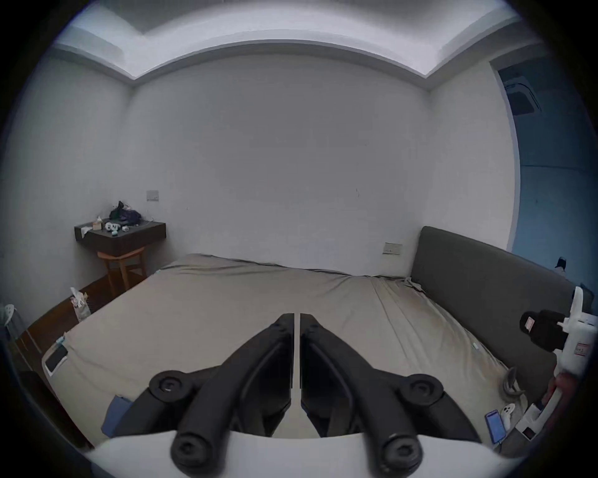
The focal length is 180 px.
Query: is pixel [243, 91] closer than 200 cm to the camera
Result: yes
